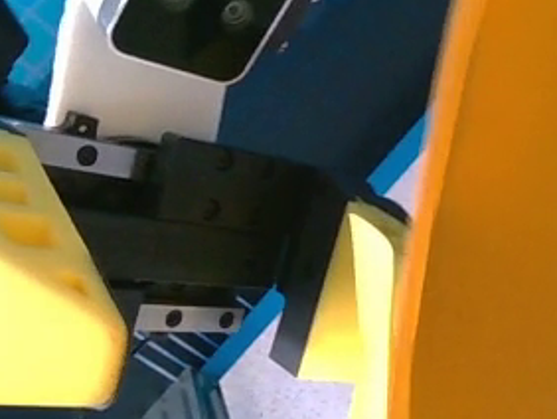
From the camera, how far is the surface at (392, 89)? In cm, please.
~80.2 centimeters.

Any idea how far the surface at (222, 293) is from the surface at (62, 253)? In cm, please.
~11.6 centimeters.

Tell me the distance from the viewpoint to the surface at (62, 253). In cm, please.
~14.6 centimeters.

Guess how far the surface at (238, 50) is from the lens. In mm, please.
~219 millimeters.

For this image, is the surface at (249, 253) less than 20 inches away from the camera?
Yes.

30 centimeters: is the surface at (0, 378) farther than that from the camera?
No.

